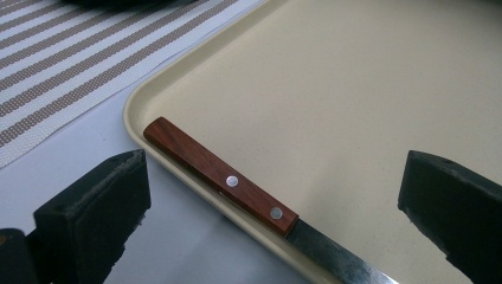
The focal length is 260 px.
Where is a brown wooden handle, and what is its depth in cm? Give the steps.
Pixel: (165, 135)
Endpoints: (149, 125), (291, 228)
Apparent size = √((291 - 149)² + (228 - 125)²) = 175 px
Actual size ≈ 9.8 cm
Distance = focal length · actual size / apparent size = 260 · 9.8 / 175 = 14.6 cm
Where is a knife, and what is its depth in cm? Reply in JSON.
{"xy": [351, 269], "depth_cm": 11.7}
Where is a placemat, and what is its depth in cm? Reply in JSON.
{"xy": [78, 50], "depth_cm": 20.2}
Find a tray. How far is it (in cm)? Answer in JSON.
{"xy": [332, 85], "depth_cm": 19.3}
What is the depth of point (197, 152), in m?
0.14
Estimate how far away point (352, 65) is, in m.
0.21
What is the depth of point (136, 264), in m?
0.12
